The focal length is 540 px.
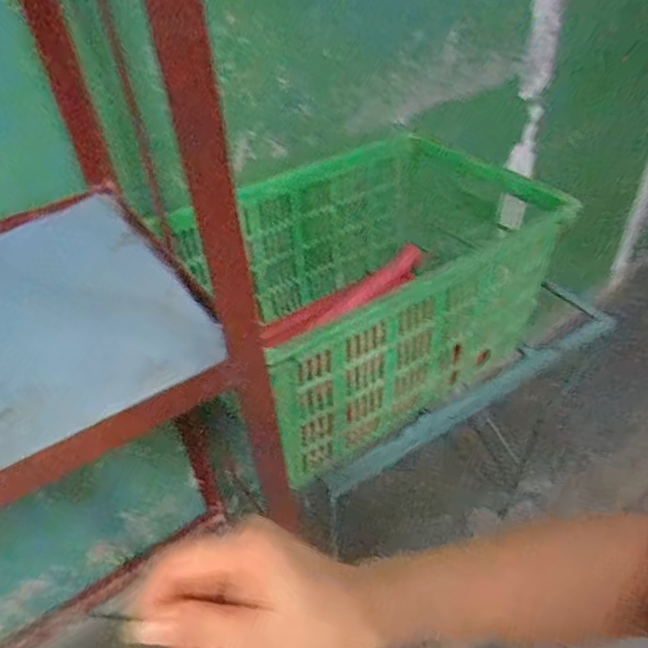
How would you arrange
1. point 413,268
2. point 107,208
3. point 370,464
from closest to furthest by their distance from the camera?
point 107,208
point 370,464
point 413,268

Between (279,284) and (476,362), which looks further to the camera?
(279,284)

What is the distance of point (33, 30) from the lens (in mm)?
695

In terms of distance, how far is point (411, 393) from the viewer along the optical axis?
36.09 inches

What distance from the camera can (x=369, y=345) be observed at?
76.5 cm

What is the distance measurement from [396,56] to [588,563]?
93.6 centimetres

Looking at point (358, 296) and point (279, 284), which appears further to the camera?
point (358, 296)

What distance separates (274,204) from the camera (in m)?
1.048

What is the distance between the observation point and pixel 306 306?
1.213 m

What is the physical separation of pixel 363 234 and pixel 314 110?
0.285 m

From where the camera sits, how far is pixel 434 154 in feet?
3.836

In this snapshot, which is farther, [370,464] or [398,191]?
[398,191]

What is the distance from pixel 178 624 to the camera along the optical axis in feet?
0.811

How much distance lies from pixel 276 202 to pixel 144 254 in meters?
0.392

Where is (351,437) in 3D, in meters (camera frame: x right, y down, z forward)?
(0.045, 0.187, 0.891)

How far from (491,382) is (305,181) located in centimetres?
54.2

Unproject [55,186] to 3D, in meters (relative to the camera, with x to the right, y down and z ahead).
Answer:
(-0.404, -0.207, 0.817)

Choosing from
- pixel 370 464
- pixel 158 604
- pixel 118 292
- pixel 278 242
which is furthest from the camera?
pixel 278 242

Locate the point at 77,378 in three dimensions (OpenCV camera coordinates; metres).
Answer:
(-0.257, 0.057, 0.567)

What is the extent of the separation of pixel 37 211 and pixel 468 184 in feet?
2.567

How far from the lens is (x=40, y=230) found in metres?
0.781

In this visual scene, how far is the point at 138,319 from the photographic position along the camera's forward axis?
62.6cm

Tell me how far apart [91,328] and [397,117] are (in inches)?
33.53
